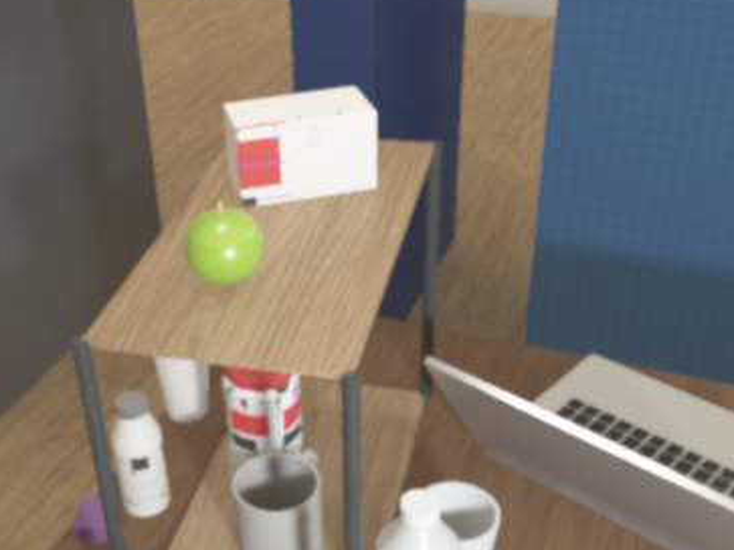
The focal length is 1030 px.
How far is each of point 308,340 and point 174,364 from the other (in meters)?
0.397

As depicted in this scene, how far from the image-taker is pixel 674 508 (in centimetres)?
87.8

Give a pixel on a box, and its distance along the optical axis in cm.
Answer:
(300,146), 90.6 cm

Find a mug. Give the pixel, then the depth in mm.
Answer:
[278, 532], 927 mm

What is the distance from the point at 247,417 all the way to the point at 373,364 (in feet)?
0.959

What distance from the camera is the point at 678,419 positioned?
45.06 inches

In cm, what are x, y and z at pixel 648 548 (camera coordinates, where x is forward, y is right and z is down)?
(99.9, 26.1, 25.8)

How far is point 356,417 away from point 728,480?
0.512 metres

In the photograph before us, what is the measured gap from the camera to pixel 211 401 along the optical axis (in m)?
1.184

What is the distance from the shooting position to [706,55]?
2.020 m

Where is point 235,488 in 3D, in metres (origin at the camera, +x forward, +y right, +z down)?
(0.942, -0.122, 0.197)

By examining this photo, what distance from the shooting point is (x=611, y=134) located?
2154mm

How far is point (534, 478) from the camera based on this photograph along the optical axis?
3.526ft

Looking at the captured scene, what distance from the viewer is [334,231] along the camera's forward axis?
34.68 inches

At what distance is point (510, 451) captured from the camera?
3.431 feet
